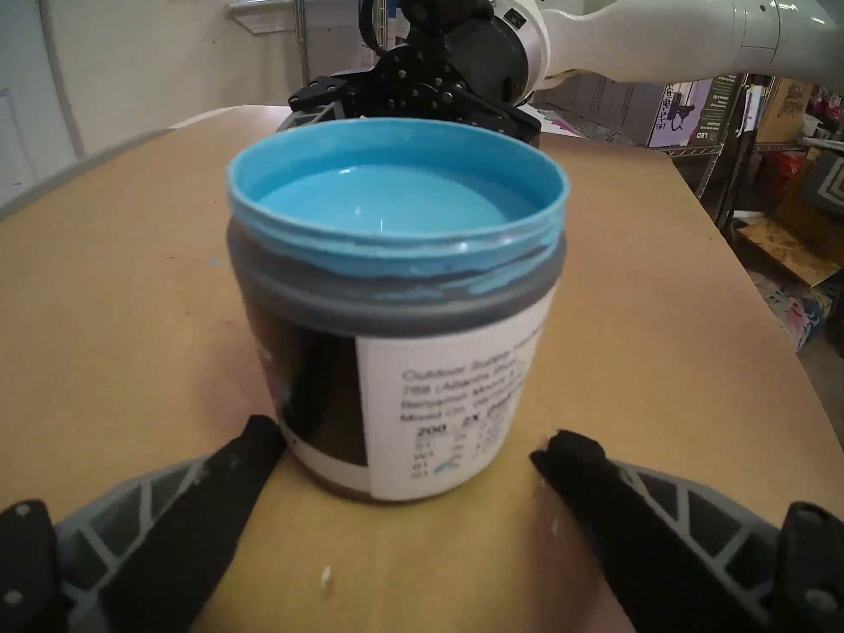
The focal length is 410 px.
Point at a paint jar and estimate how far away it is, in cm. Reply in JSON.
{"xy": [397, 248], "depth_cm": 6.1}
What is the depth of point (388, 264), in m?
0.06
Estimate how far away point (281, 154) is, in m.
0.09
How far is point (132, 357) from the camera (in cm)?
14.0
